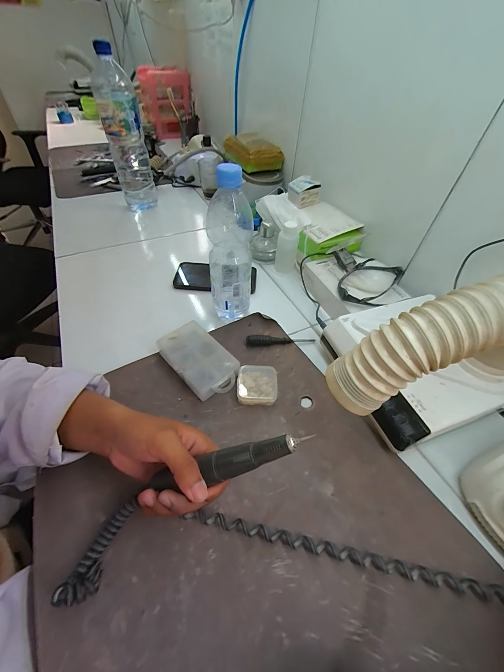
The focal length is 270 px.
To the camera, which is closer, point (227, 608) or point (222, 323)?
point (227, 608)

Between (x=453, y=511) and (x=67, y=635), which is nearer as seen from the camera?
(x=67, y=635)

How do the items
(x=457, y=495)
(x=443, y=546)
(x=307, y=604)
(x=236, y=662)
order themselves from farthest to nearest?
(x=457, y=495)
(x=443, y=546)
(x=307, y=604)
(x=236, y=662)

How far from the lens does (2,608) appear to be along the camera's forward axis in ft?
0.75

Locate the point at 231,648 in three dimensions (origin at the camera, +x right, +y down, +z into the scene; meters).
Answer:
(-0.018, 0.269, 0.231)

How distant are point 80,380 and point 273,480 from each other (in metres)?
0.26

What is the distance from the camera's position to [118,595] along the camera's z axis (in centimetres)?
24.9

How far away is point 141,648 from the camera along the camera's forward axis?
229 mm

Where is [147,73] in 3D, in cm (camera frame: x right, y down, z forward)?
(-40.2, -100.3, 102.7)

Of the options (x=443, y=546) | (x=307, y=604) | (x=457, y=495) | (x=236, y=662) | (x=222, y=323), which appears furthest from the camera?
(x=222, y=323)

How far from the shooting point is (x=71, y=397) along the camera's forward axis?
0.30m

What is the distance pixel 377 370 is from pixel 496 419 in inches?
11.49

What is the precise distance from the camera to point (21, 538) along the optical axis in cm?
39.2

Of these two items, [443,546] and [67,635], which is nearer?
[67,635]

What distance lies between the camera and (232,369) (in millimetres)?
387

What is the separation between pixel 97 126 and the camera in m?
1.24

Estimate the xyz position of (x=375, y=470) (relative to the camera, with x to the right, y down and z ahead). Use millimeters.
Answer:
(152, 164, 329)

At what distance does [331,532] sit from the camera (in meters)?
0.29

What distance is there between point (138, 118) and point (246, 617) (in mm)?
885

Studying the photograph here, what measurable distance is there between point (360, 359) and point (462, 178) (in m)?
0.35

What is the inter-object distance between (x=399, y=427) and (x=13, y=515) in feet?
1.84

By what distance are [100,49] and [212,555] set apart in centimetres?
90.2

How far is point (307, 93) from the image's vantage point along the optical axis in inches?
22.43
